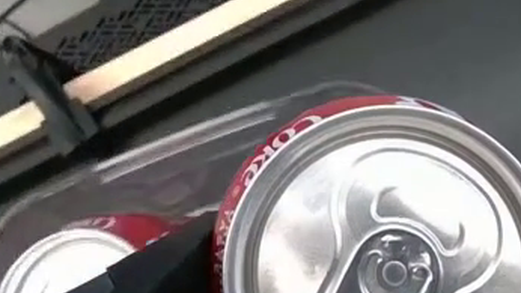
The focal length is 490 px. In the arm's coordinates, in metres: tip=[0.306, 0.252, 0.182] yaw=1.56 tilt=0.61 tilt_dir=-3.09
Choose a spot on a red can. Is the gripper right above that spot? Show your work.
Red can: at (387, 274)
Where the gripper would land: (377, 239)
Gap right in the picture ~ 0.000 m
Gap up in the picture ~ -0.008 m
Picture right, in the arm's axes = (cos(yaw), sin(yaw)) = (cos(1.56), sin(1.56)) = (0.011, 1.000)
Picture up, in the arm's axes = (-sin(yaw), cos(yaw)) = (-1.000, 0.011)
Move = gap right * picture right + gap up * picture up = 0.000 * (0.011, 1.000) + (-0.008) * (-1.000, 0.011) = (0.008, 0.000) m
New position = tip + move = (0.306, 0.252) + (0.008, 0.000) = (0.314, 0.252) m
Length of the move = sqrt(0.008**2 + 0.000**2) = 0.008 m
Lined up (within 0.02 m)? 0.008 < 0.02, so yes
